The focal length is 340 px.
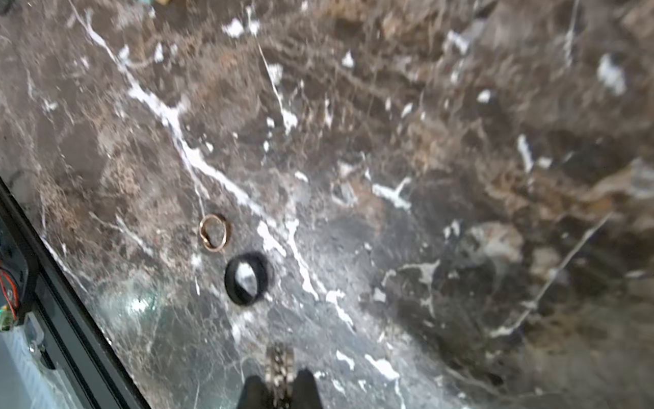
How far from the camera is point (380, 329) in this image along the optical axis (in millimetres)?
138

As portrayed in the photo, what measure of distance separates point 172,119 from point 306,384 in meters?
0.161

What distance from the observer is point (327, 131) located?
14.5 centimetres

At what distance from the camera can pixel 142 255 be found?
0.683ft

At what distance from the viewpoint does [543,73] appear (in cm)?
11.3

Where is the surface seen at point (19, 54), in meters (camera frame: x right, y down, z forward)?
(-0.307, -0.140, 0.297)

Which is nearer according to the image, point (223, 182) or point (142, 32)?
point (223, 182)

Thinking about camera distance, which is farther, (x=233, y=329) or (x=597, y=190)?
(x=233, y=329)

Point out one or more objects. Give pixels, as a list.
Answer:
- thin gold ring (213, 234)
- black ring (245, 279)
- studded ring (278, 365)

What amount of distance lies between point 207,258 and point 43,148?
22.5 cm

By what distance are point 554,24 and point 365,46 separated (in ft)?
0.192

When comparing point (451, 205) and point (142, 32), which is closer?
point (451, 205)

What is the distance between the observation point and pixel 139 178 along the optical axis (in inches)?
8.18

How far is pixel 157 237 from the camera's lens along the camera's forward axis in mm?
201

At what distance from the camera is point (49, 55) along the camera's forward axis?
265 millimetres

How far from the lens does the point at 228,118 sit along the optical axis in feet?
0.561

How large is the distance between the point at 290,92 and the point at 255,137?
2.7 centimetres

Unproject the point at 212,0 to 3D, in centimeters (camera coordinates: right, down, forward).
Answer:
(-6.2, -10.2, 17.4)
